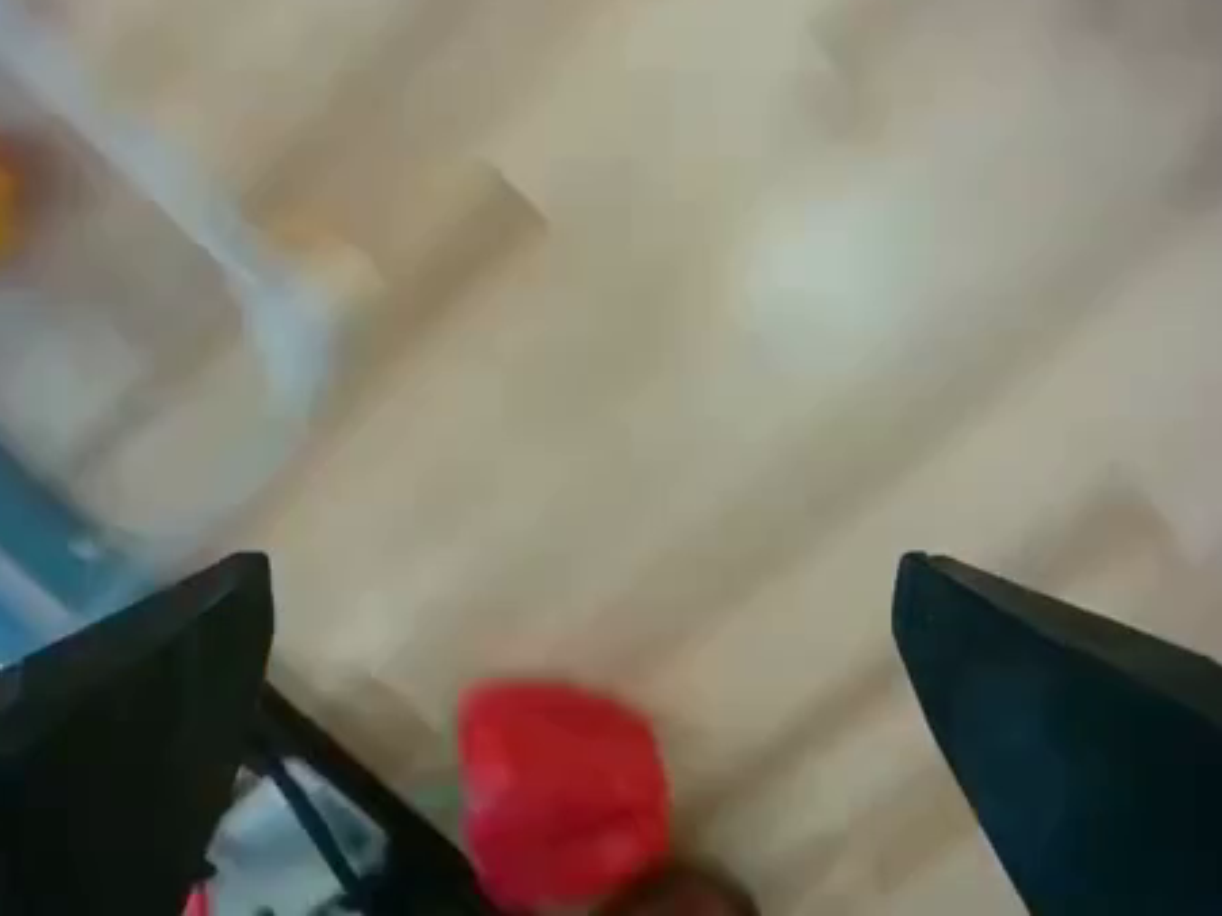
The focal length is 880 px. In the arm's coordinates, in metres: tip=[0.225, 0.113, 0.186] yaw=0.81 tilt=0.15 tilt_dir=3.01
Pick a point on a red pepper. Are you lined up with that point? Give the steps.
Red pepper: pixel (559, 787)
Going straight down, the gripper lands at: (591, 363)
Error right in the picture: about -0.008 m
Error up in the picture: about -0.134 m
Picture right, in the arm's axes = (cos(yaw), sin(yaw)) = (cos(0.81), sin(0.81)) = (0.689, 0.724)
Picture up, in the arm's axes = (-sin(yaw), cos(yaw)) = (-0.724, 0.689)
Move = error right * picture right + error up * picture up = -0.008 * (0.689, 0.724) + (-0.134) * (-0.724, 0.689) = (0.092, -0.098) m
Goal = tip + move = (0.225, 0.113) + (0.092, -0.098) = (0.317, 0.015) m
Distance to move = sqrt(0.092^2 + (-0.098)^2) = 0.134 m
Lined up (within 0.02 m)? 0.134 >= 0.02, so no
